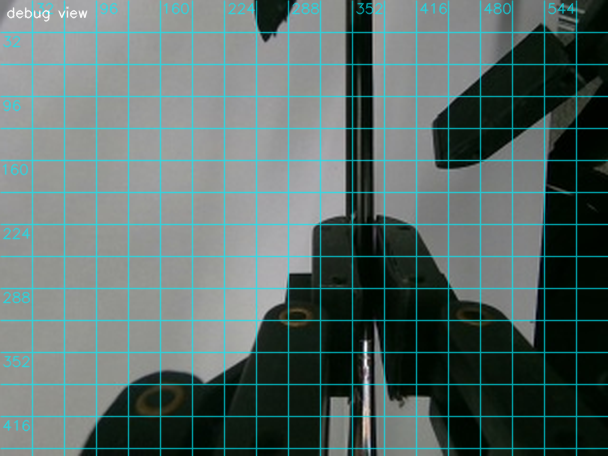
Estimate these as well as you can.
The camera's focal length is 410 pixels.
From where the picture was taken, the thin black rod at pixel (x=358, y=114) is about 9.1 cm away.
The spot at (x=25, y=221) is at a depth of 19.0 cm.
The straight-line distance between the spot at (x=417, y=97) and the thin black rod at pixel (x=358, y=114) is 15.2 cm.
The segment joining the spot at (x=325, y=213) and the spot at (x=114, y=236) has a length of 9.8 cm.
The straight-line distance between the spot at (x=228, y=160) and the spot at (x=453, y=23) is 15.9 cm.
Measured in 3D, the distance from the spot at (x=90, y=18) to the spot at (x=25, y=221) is 11.7 cm.
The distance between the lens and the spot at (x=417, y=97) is 22.6 cm.
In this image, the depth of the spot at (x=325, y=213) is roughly 20.2 cm.
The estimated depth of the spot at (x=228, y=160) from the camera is 20.7 cm.
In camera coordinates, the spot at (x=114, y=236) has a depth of 19.1 cm.
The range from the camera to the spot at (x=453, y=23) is 24.2 cm.
